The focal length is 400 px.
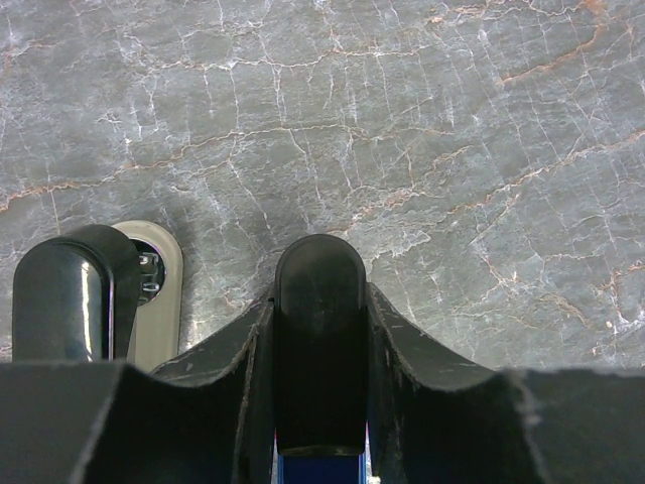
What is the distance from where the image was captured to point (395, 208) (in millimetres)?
184

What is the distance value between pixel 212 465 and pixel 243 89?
0.512ft

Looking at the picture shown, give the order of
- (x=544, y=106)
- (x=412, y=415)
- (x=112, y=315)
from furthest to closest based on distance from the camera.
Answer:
(x=544, y=106)
(x=112, y=315)
(x=412, y=415)

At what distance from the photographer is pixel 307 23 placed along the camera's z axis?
0.18m

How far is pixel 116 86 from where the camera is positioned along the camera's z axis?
0.554 feet

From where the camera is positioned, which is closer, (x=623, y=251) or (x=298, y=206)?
(x=298, y=206)

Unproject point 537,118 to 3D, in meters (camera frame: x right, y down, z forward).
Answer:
(0.105, -0.062, 0.196)

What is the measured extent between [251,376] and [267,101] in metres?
0.13

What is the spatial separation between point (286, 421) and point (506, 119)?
17.0 cm

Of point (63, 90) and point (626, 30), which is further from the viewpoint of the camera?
point (626, 30)

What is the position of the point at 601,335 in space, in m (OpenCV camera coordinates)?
(0.137, 0.046, 0.197)

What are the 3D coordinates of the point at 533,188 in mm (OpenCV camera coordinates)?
(102, -27, 194)

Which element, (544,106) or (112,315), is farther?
(544,106)

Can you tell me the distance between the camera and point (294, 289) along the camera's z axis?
0.400ft

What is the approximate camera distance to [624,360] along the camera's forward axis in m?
0.20

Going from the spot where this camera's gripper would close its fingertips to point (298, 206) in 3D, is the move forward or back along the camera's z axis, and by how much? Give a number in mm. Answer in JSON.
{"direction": "forward", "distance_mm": 29}

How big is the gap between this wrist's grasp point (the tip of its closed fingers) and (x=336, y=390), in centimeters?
4.0

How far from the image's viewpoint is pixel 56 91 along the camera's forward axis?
16.6cm

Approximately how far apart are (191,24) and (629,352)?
0.26 metres

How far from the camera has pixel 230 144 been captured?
175 mm

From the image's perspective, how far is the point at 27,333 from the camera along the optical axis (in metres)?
0.11

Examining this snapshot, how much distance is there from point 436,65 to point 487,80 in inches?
1.05

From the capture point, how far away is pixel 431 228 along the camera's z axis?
0.19 metres

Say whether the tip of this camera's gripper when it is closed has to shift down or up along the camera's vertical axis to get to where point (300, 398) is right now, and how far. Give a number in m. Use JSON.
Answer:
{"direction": "down", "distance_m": 0.027}

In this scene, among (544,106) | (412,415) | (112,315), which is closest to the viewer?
(412,415)

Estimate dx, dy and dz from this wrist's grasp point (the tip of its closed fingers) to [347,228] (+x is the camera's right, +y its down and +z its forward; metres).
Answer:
(0.011, -0.026, 0.031)

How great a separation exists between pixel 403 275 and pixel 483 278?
0.131ft
